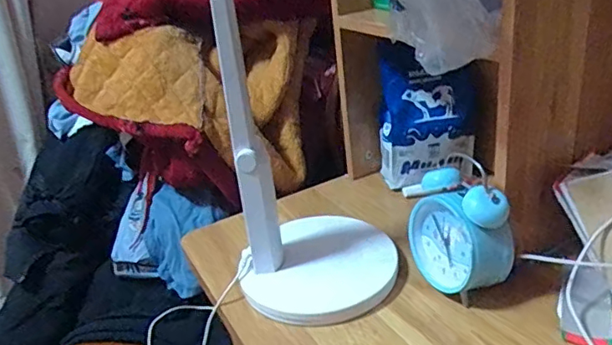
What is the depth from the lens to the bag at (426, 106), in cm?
79.9
